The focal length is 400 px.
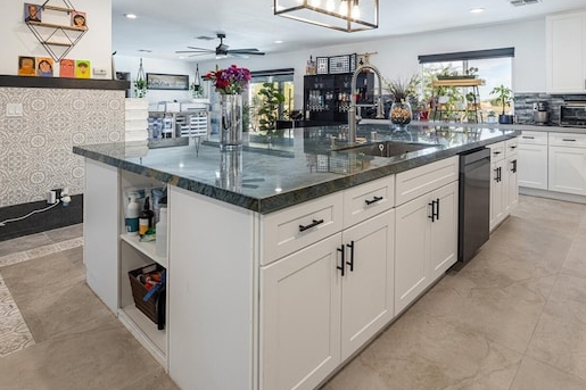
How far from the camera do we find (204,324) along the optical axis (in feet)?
4.85

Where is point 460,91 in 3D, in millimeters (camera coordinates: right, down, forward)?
(2680, -1663, 6441)

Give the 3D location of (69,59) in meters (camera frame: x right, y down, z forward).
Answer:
(-2.23, -1.36, 3.97)

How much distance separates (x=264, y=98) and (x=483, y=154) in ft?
23.1

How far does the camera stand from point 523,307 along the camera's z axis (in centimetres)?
234

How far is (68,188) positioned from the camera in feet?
13.3

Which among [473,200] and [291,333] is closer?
[291,333]

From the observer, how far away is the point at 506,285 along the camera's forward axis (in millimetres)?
2619

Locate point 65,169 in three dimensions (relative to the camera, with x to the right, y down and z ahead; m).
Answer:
(-2.27, -0.25, 4.00)

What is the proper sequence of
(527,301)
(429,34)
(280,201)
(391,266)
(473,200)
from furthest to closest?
1. (429,34)
2. (473,200)
3. (527,301)
4. (391,266)
5. (280,201)

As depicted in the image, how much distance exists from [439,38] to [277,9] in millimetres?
4740

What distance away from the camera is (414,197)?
2.11 meters

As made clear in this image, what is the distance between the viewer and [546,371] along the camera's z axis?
1776mm

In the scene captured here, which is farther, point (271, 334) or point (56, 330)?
point (56, 330)

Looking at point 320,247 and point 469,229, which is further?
point 469,229

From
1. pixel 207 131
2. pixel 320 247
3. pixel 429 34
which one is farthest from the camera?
pixel 207 131

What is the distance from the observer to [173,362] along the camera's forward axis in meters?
1.69

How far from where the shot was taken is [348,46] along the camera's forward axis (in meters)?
7.62

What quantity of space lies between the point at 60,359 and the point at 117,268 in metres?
0.48

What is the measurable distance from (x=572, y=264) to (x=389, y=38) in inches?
202

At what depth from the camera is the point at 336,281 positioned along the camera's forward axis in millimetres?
1566

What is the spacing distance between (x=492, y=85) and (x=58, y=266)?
6.12 m

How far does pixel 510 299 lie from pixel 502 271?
17.9 inches
